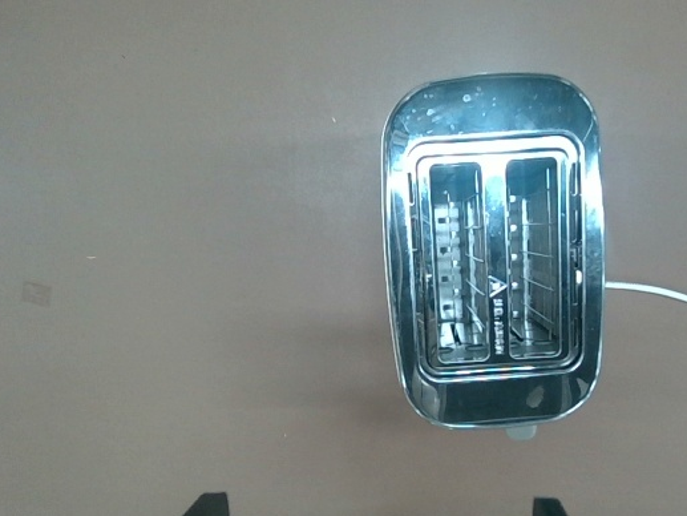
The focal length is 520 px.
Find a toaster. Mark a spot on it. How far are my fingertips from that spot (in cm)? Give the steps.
Where the fingertips would meet: pixel (385, 508), depth ≈ 16.4 cm
Toaster: pixel (494, 254), depth ≈ 36.1 cm
Forward = object depth - fingertip depth = 36.1 - 16.4 = 19.7 cm
Right of the fingertips ≈ 6.4 cm
Down from the fingertips ≈ -10.6 cm
Distance = sqrt(forward^2 + right^2 + down^2) = sqrt(19.7^2 + 6.4^2 + (-10.6)^2) = 23.3 cm
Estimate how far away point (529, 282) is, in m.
0.458
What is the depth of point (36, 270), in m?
0.541
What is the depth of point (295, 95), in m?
0.514
